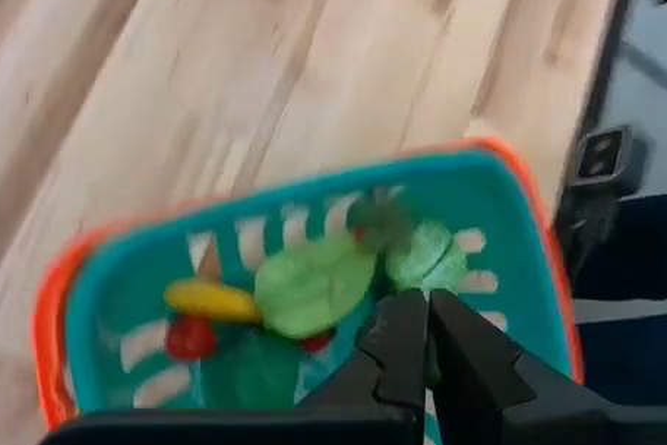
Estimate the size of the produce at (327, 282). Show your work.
True size ≈ 7.0 cm
Opposite edges: (256, 307), (374, 266)
Size in pixels = √((374 − 256)² + (307 − 266)²) = 125 px
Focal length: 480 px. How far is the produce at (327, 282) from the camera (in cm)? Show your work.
Distance from the camera = focal length × true size ÷ size in pixels = 480 × 7.0 ÷ 125 = 26.9 cm
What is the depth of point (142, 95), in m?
0.268
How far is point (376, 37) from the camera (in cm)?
32.7
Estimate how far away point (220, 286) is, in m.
0.275
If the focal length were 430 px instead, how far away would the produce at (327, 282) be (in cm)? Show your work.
Distance from the camera = focal length × true size ÷ size in pixels = 430 × 7.0 ÷ 125 = 24.1 cm
